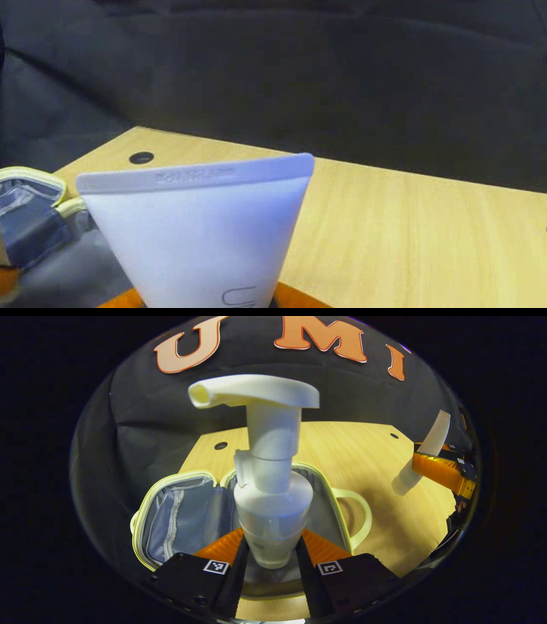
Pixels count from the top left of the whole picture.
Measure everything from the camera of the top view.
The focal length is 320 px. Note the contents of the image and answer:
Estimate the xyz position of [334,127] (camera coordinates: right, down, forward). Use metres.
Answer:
(0.057, -0.027, 0.286)

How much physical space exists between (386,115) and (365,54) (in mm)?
62

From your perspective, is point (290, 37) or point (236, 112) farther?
point (236, 112)

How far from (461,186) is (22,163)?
0.830 metres

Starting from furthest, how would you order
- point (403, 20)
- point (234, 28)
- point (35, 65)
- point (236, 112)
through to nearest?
point (35, 65) > point (236, 112) > point (234, 28) > point (403, 20)

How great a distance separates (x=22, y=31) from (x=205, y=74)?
16.14 inches

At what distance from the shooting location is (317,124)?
292 mm

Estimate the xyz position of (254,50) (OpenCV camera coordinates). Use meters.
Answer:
(-0.014, -0.101, 0.261)

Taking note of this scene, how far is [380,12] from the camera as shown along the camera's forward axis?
0.204 meters

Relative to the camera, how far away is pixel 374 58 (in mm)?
231

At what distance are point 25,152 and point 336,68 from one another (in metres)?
0.701

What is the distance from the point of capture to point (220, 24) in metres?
0.253

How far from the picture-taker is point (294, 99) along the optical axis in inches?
11.07

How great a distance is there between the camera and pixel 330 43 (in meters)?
0.235

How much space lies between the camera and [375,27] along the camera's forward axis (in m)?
0.213

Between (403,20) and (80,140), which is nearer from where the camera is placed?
(403,20)

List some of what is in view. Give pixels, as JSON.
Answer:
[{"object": "white squeeze tube", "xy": [206, 245]}, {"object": "light wooden table", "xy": [438, 264]}, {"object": "suitcase", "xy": [35, 196]}]

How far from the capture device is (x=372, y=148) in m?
0.287
